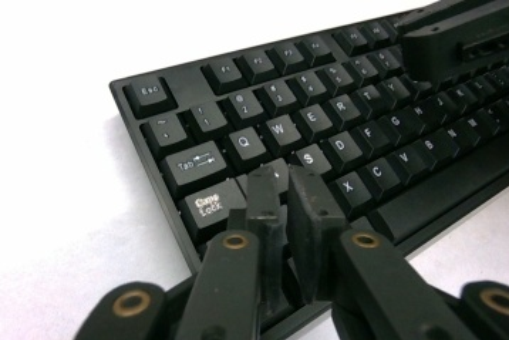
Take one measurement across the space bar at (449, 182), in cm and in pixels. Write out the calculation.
Real size: about 1.7 cm
Endpoints: (442, 170), (461, 200)
Apparent size = sqrt((461 - 442)^2 + (200 - 170)^2) = 36 px
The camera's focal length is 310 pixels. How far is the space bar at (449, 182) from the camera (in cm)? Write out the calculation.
Depth = focal length * real size / apparent size = 310 * 1.7 / 36 = 14.6 cm
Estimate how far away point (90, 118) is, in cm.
14.9
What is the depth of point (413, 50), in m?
0.135
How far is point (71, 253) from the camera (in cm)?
11.9
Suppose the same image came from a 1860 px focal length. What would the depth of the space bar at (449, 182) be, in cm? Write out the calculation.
Depth = focal length * real size / apparent size = 1860 * 1.7 / 36 = 87.8 cm
